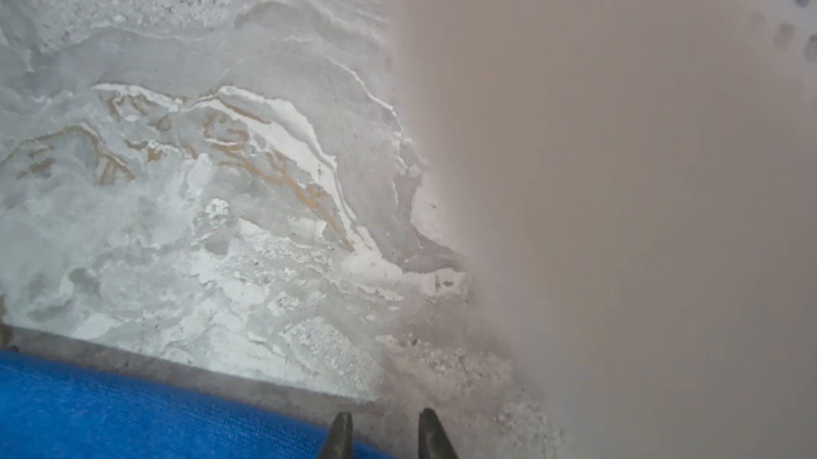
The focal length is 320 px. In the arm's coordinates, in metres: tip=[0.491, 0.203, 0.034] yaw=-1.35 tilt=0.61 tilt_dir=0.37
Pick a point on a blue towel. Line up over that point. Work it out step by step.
Blue towel: pixel (82, 451)
Where the gripper would land: (389, 405)
Error right in the picture ~ -0.109 m
Error up in the picture ~ -0.015 m
Picture right, in the arm's axes = (cos(yaw), sin(yaw)) = (cos(-1.35), sin(-1.35)) = (0.219, -0.976)
Picture up, in the arm's axes = (-sin(yaw), cos(yaw)) = (0.976, 0.219)
Move = error right * picture right + error up * picture up = -0.109 * (0.219, -0.976) + (-0.015) * (0.976, 0.219) = (-0.039, 0.103) m
Goal = tip + move = (0.491, 0.203) + (-0.039, 0.103) = (0.452, 0.306) m
Length of the move = sqrt((-0.039)**2 + 0.103**2) = 0.110 m
Lined up to begin with (within 0.02 m)? 0.110 >= 0.02, so no
